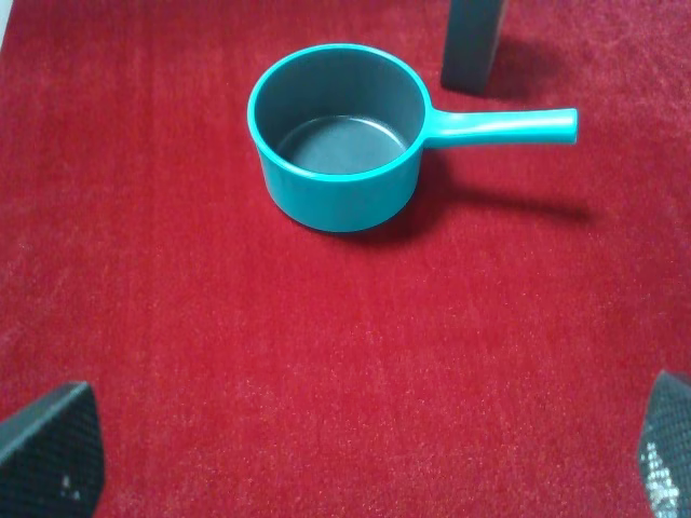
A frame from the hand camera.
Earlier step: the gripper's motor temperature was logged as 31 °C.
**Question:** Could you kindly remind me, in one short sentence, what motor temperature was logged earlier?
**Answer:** The motor temperature was logged as 31 °C.

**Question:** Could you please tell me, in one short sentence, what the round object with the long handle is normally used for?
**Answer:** It is a saucepan, normally used for cooking or heating food.

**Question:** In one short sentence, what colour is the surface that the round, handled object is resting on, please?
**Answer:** The surface is red.

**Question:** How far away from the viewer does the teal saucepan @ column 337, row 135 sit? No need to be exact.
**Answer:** 480 mm

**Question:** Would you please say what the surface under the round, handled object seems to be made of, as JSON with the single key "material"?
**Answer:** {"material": "fabric"}

